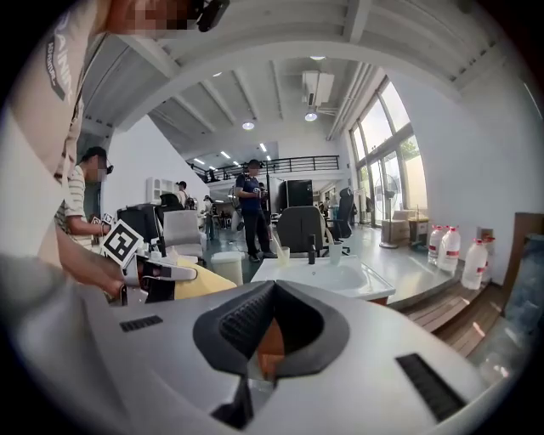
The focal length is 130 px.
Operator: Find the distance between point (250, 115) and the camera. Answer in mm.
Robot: 5307
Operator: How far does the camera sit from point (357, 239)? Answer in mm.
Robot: 2890
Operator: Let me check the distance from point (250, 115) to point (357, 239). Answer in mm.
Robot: 7024
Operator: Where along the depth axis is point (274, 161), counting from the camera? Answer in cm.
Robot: 600.4
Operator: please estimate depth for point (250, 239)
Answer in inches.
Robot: 78.3
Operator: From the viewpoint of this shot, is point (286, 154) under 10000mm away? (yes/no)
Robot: yes
